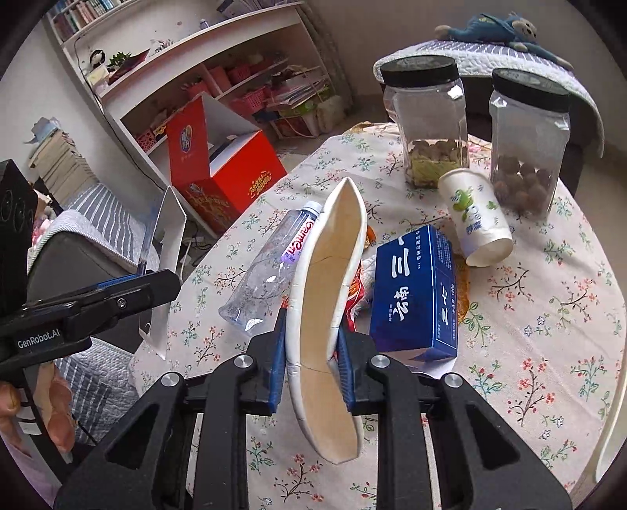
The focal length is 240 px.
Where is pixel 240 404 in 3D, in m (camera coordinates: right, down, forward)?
(-0.023, 0.046, 0.063)

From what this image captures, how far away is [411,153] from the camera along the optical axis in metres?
0.267

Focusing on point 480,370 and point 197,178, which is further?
point 197,178

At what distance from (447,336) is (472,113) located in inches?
20.54

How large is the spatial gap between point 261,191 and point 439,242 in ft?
2.227

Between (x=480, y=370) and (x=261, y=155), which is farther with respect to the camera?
(x=261, y=155)

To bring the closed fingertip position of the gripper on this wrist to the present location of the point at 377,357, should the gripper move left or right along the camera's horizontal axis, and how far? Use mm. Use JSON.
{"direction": "right", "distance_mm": 22}

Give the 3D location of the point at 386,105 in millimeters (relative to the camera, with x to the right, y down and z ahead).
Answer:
(85, -175, 232)

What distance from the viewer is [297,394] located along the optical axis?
92mm

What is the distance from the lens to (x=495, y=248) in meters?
0.168

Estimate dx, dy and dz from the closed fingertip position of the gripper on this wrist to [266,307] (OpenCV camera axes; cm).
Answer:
(-5.4, 2.1, 13.7)

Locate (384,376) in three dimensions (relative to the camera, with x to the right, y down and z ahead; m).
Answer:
(0.023, 0.039, 0.070)

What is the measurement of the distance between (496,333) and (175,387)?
9.10 inches

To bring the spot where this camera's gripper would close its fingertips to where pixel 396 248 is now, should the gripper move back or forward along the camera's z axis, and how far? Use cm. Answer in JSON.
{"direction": "forward", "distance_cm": 6.7}

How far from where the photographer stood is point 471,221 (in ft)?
0.581

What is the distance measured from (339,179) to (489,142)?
0.268 m

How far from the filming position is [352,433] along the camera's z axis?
98 millimetres

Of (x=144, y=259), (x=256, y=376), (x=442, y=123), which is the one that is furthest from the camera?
(x=442, y=123)

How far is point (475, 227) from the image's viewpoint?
0.572 feet

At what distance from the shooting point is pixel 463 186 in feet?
0.606

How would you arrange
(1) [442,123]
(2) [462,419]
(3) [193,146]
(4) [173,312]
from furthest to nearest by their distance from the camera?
(3) [193,146]
(4) [173,312]
(1) [442,123]
(2) [462,419]

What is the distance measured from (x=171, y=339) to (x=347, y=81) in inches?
55.74

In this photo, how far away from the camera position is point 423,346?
0.143 m

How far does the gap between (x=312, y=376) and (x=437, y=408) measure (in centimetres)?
5.4

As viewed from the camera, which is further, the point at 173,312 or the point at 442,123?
the point at 173,312

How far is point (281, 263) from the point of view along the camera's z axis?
0.256 meters

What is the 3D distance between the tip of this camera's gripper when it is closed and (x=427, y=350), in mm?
83
